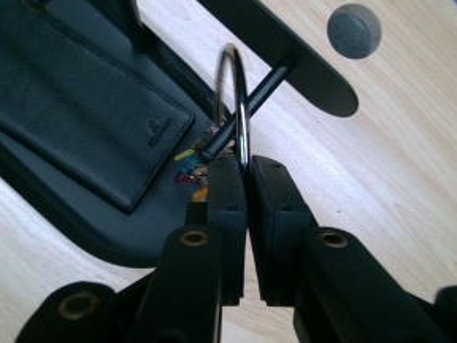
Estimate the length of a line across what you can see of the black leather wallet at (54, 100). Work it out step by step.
True size ≈ 8.9 cm
Opposite edges: (24, 144), (91, 48)
Apparent size = √((91 − 24)² + (144 − 48)²) = 117 px
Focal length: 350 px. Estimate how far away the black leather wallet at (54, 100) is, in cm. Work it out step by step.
Distance = focal length × true size ÷ apparent size = 350 × 8.9 ÷ 117 = 26.6 cm
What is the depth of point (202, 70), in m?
0.291
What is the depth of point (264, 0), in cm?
29.9
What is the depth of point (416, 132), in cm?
30.6
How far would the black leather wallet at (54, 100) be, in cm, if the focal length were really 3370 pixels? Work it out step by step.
Distance = focal length × true size ÷ apparent size = 3370 × 8.9 ÷ 117 = 256.4 cm
